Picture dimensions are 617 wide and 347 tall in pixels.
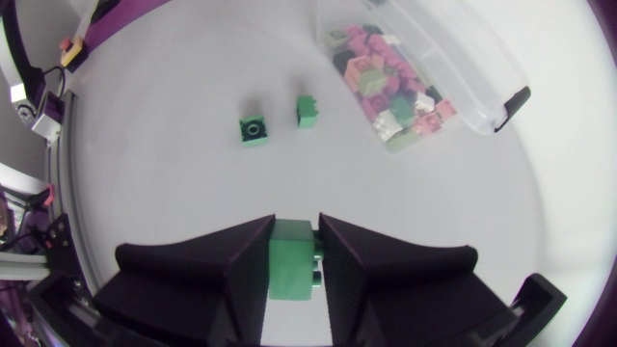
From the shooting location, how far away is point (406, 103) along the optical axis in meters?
0.200

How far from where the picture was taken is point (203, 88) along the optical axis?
0.970 feet

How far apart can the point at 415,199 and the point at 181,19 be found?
1.795 feet

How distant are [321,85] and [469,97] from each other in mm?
226

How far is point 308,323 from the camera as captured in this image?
0.217 m

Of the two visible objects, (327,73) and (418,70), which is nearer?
(418,70)

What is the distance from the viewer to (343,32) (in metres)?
0.241

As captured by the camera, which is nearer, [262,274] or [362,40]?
[262,274]

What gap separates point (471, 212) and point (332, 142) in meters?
0.265

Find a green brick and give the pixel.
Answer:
[292,268]

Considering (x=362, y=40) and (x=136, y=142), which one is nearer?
(x=362, y=40)

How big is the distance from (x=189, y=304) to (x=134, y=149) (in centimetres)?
32.3

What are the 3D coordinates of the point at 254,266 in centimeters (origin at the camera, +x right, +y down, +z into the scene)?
(-1.5, 3.4, 6.6)

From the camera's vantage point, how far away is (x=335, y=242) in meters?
0.073

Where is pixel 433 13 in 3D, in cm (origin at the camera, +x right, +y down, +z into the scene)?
(20.2, -22.6, 22.7)

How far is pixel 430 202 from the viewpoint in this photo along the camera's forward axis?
0.272 m

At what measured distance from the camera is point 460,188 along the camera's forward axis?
0.283 meters

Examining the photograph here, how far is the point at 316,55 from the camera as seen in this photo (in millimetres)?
328

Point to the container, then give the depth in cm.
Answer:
[462, 58], 22.6 cm
